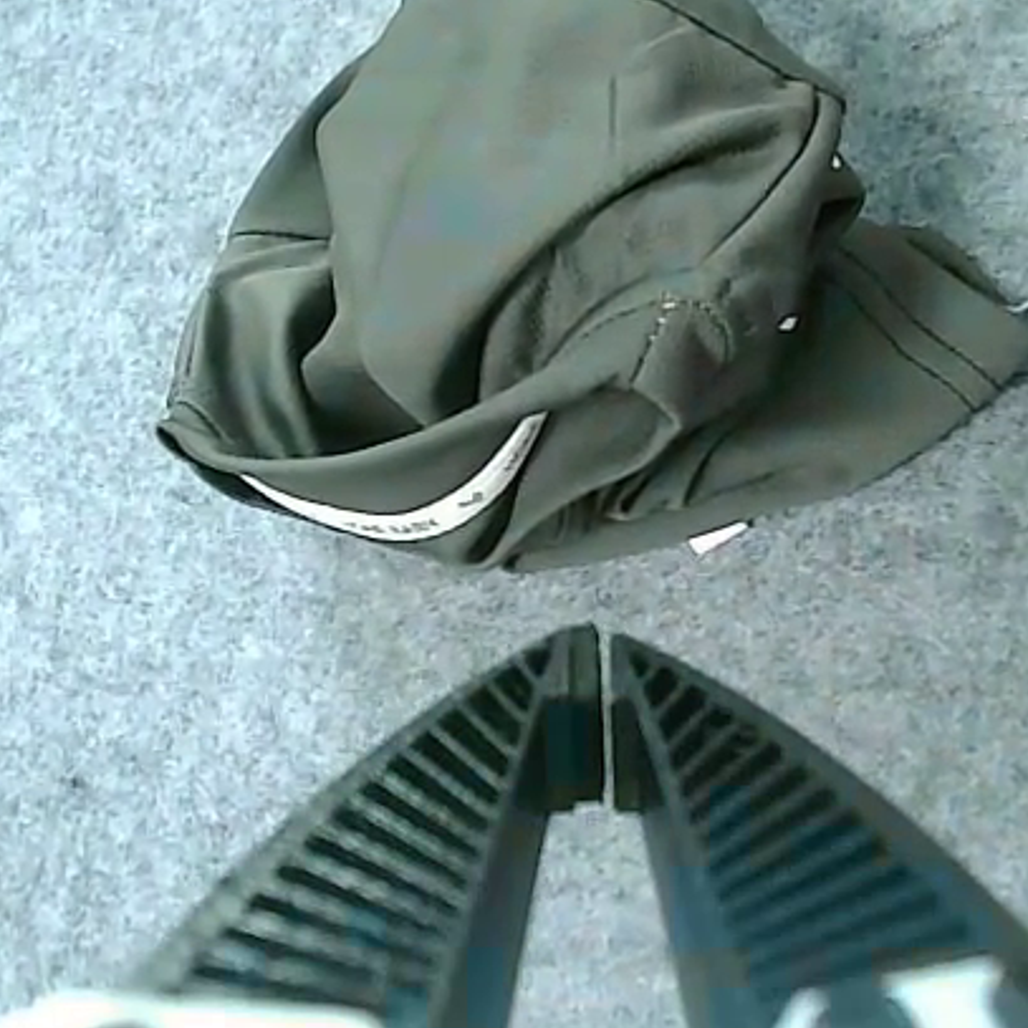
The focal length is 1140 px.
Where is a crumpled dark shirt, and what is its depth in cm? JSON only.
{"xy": [546, 185], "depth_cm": 19.5}
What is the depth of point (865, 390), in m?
0.232
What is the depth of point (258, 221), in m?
0.282
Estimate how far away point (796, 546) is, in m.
0.246
